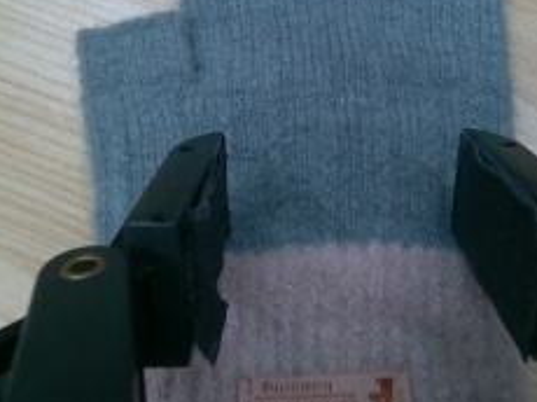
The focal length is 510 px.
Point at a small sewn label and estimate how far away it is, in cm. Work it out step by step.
Pixel: (360, 393)
Edges: (239, 393), (409, 393)
Size in the image = 409 - 239 = 170 px
Actual size ≈ 3.0 cm
Depth = focal length · actual size / size in the image = 510 · 3.0 / 170 = 9.0 cm
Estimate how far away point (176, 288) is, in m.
0.067
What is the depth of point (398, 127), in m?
0.110
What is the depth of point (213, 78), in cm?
12.7
